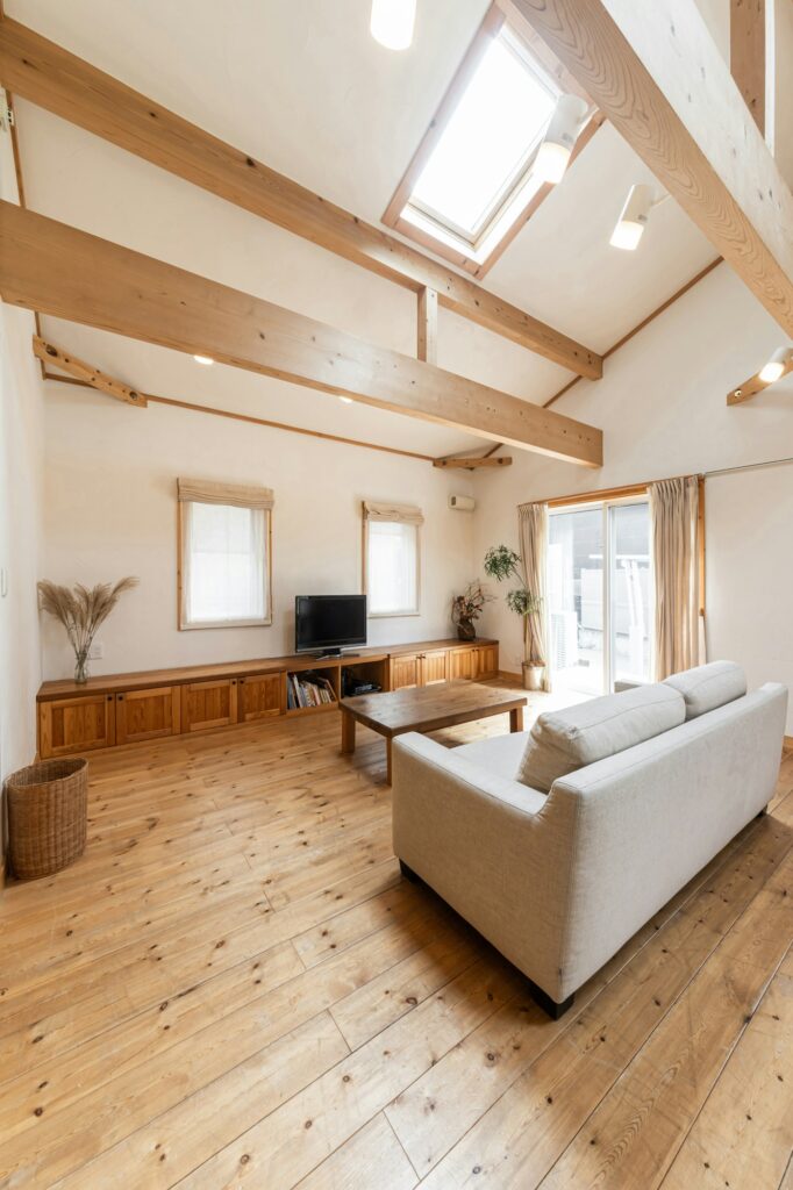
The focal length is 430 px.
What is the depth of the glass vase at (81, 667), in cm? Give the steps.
Edges: (81, 647), (81, 684)
Real span ≈ 27.9 cm
Span in the image = 684 - 647 = 37 px
Distance = focal length × real span / span in the image = 430 × 27.9 / 37 = 324.2 cm
